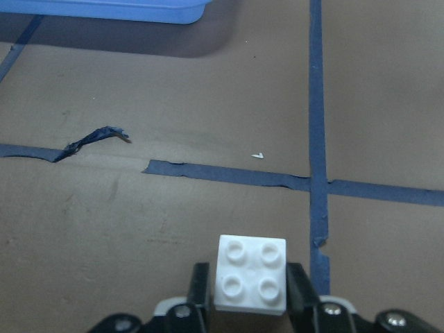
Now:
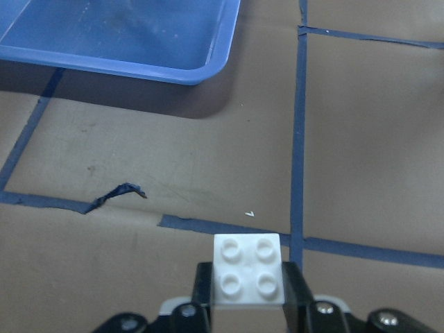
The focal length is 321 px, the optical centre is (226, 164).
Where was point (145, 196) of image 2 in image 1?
[129, 141]
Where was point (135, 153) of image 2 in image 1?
[119, 95]
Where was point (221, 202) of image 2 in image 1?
[222, 144]
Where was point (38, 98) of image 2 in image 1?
[11, 45]
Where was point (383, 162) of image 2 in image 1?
[422, 94]
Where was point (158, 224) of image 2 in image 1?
[144, 171]
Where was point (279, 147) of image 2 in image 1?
[291, 83]
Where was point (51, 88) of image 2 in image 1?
[28, 35]
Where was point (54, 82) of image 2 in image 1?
[31, 30]
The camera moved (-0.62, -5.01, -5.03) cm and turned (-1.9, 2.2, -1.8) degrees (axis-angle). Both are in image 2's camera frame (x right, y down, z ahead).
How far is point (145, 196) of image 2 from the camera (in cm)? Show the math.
In image 1: (129, 141)
Lens distortion: small
Without the rotation = (129, 141) rotated by (1.9, -2.2, 1.8) degrees = (116, 127)
Parallax in y = 127 − 196 = -69 px
Pixels from centre = 127 − 164 = -37 px
Depth = (focal length × move down − pixels from centre × move ahead) ÷ parallax = (321 × (-5.01) − (-37) × (-5.03)) ÷ (-69) = (-1608.21 − 186.11) ÷ (-69) = -1794.32 ÷ (-69) = 26.0 cm
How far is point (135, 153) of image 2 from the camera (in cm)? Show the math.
In image 1: (119, 95)
Lens distortion: small
Without the rotation = (119, 95) rotated by (1.9, -2.2, 1.8) degrees = (107, 79)
Parallax in y = 79 − 153 = -74 px
Pixels from centre = 79 − 164 = -85 px
Depth = (focal length × move down − pixels from centre × move ahead) ÷ parallax = (321 × (-5.01) − (-85) × (-5.03)) ÷ (-74) = (-1608.21 − 427.55) ÷ (-74) = -2035.76 ÷ (-74) = 27.5 cm
